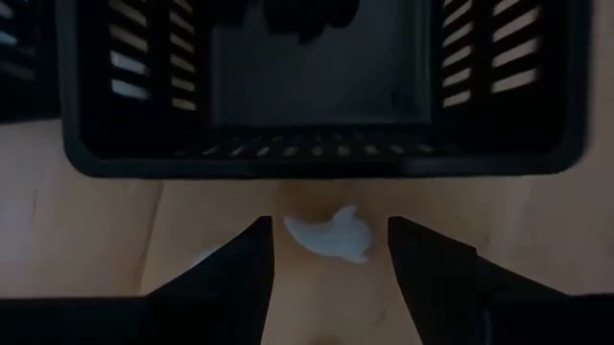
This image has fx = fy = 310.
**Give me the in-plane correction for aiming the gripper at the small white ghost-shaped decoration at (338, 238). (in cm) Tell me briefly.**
I'd say 0.1 centimeters right and 1.0 centimeters down.

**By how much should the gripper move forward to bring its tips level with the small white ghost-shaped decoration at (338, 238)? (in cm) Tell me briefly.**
Close to 1.0 centimeters.

